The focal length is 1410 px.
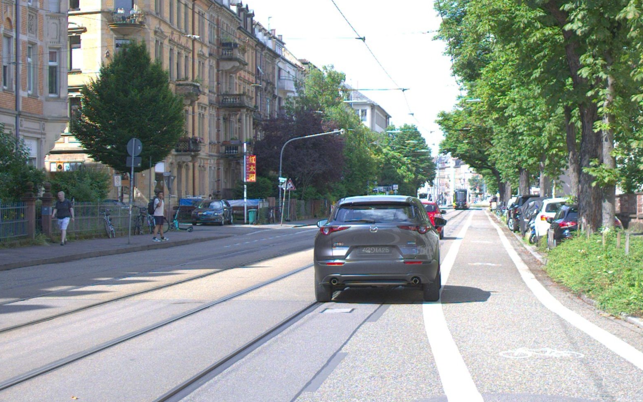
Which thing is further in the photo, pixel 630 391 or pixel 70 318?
pixel 70 318

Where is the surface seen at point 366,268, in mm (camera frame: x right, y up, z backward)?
(611, -915, -19086)

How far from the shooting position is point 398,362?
12940 millimetres

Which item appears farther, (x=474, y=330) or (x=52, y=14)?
(x=52, y=14)

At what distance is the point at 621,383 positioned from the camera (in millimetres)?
11658

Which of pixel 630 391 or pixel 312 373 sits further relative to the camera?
pixel 312 373

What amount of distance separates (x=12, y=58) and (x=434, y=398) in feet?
161

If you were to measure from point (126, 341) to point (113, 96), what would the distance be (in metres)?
54.3

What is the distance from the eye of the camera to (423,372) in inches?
480

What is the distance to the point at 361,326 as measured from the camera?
16.6m

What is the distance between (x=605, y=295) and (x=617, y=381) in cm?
915

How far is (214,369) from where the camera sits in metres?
12.5

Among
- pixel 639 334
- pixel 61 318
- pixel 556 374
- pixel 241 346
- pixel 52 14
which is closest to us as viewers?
pixel 556 374

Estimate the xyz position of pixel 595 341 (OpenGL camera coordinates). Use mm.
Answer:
(2882, -1473, -14774)

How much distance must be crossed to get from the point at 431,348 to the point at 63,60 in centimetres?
5160

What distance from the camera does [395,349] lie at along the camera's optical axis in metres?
14.0

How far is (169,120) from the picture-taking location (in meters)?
67.0

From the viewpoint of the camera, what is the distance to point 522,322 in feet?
55.9

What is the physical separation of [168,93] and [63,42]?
6129mm

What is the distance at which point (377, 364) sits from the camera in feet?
41.9

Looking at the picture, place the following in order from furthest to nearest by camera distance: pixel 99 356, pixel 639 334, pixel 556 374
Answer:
pixel 639 334 → pixel 99 356 → pixel 556 374

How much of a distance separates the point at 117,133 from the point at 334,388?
56.6 m

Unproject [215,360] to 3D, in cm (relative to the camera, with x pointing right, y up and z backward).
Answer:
(-99, -149, -1322)
